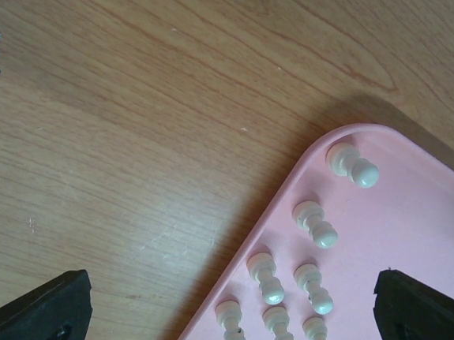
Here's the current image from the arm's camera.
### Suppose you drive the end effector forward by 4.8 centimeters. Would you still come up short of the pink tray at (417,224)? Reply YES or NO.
YES

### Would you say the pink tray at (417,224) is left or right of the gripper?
Right

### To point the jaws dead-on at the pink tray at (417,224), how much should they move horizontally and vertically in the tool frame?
Right: 11.2 centimeters / down: 3.3 centimeters

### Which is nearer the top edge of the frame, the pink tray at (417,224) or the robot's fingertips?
The pink tray at (417,224)

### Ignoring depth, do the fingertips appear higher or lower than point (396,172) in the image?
Lower

